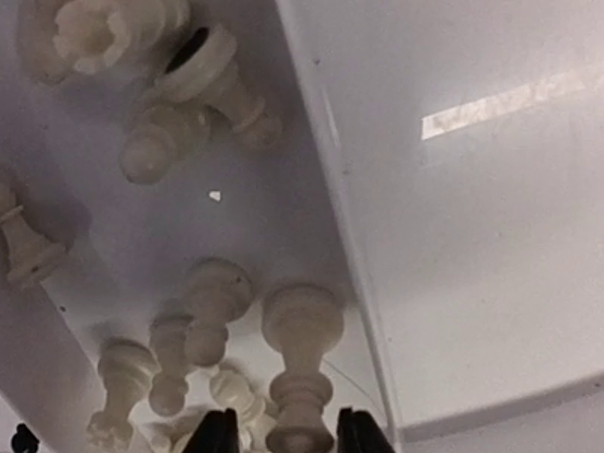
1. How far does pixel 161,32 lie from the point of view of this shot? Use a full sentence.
Looking through the camera, pixel 161,32 is about 8.0 centimetres away.
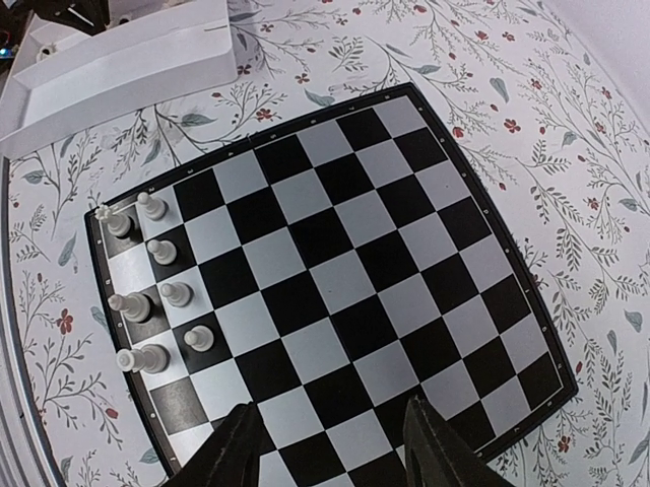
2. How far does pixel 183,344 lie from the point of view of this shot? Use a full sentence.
Looking through the camera, pixel 183,344 is about 19.7 centimetres away.
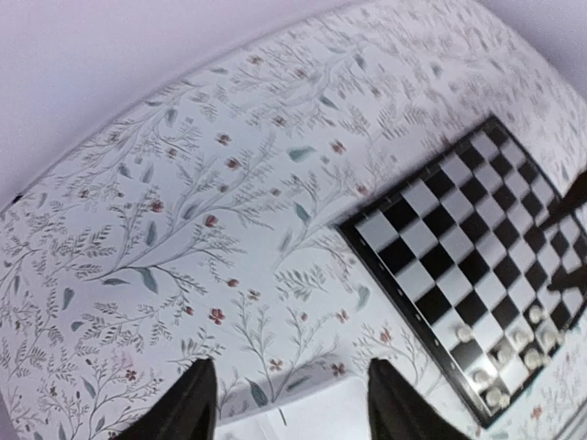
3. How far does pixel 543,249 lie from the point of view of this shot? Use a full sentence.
Looking through the camera, pixel 543,249 is about 28.9 centimetres away.
